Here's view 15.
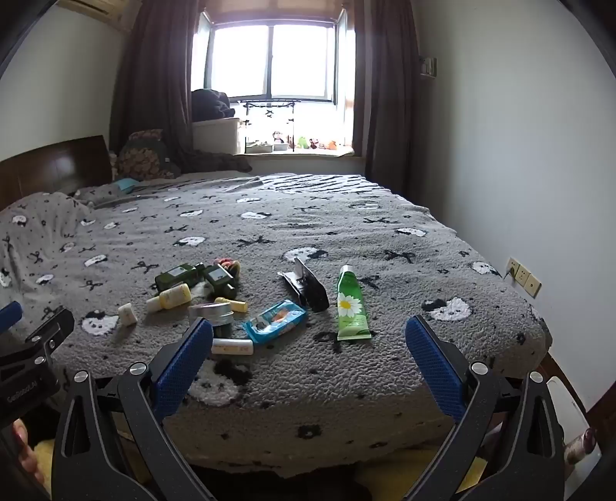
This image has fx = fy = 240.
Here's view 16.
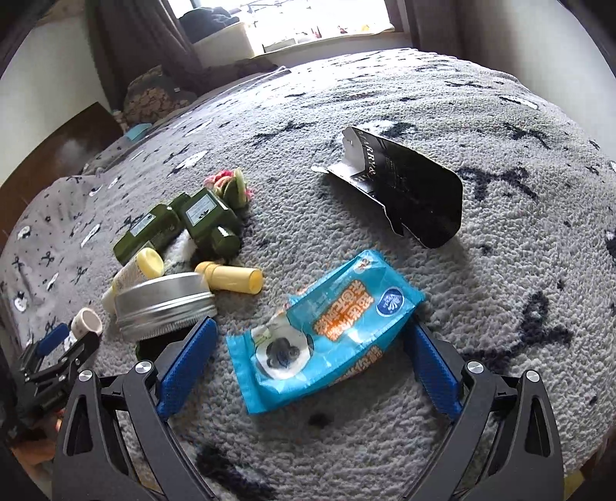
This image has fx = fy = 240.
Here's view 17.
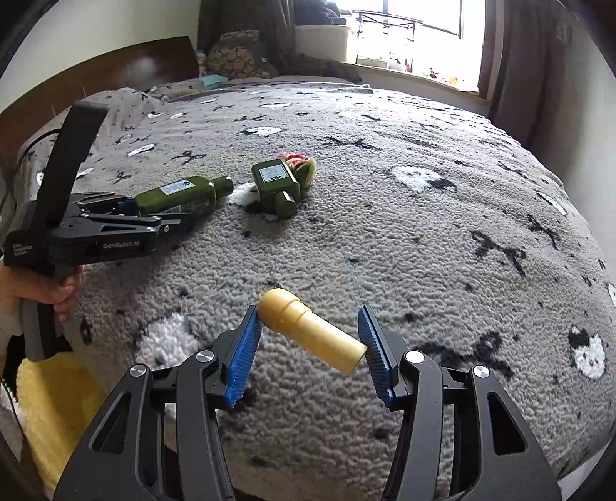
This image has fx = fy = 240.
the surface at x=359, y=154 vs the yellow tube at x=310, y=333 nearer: yellow tube at x=310, y=333
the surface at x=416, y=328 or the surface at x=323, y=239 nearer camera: surface at x=416, y=328
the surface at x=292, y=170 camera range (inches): 10
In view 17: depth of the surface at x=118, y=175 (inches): 13
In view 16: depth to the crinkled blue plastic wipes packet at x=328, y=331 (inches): 4
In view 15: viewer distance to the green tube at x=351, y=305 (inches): 14
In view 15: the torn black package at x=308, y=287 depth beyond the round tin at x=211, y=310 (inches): 4
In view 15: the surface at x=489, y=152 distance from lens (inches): 40
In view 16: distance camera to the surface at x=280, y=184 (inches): 9
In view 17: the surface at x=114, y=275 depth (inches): 7
